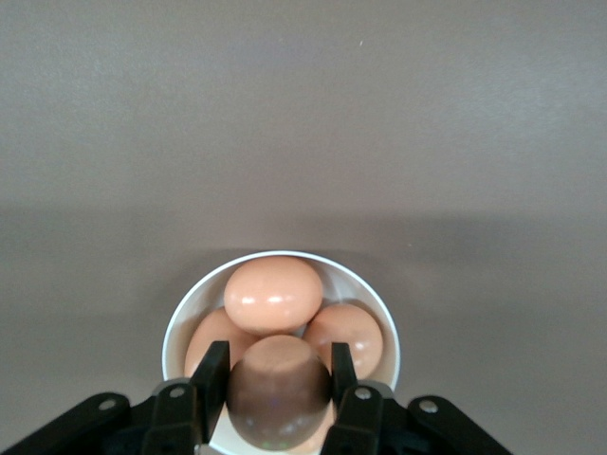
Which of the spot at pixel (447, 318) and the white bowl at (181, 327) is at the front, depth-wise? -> That would be the white bowl at (181, 327).
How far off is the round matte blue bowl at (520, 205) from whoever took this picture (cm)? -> I can't tell, because I don't see any round matte blue bowl.
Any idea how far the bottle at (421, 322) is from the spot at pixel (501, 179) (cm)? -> I don't see the bottle anywhere in the frame.
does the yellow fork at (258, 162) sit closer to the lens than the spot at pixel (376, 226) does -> This image doesn't seem to have a yellow fork in it.
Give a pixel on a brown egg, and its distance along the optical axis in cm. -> (278, 389), 13.7 centimetres
